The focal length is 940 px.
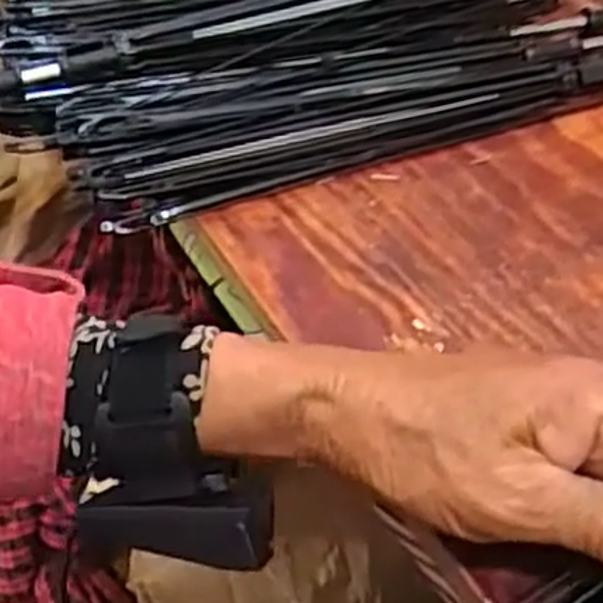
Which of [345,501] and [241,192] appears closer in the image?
[241,192]

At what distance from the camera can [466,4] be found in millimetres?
557

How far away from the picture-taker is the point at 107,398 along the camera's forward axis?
1.016 feet

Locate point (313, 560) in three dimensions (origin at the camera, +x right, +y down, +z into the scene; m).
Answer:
(0.008, 0.195, 0.711)

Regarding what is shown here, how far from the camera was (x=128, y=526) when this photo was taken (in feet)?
1.135

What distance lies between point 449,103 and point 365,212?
92 mm

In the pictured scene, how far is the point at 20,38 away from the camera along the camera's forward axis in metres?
0.511

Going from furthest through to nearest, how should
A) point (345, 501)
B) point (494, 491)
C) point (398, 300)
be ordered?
1. point (345, 501)
2. point (398, 300)
3. point (494, 491)

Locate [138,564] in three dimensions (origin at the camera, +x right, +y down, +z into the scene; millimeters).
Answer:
(-128, 206, 725)

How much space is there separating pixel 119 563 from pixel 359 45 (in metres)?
0.452

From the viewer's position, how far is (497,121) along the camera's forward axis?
1.713ft

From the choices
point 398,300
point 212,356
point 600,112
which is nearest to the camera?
point 212,356

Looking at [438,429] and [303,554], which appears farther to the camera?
[303,554]

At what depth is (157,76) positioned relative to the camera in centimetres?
49.3

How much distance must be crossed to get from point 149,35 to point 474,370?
0.282m

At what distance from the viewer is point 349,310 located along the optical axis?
16.52 inches

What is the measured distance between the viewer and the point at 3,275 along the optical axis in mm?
337

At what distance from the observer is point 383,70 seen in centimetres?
51.7

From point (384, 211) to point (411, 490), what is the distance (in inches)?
8.01

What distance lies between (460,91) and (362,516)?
33.6 cm

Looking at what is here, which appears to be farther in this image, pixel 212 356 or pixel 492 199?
pixel 492 199

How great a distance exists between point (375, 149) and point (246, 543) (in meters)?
0.237

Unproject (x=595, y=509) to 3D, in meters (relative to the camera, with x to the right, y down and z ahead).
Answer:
(0.086, 0.062, 0.290)
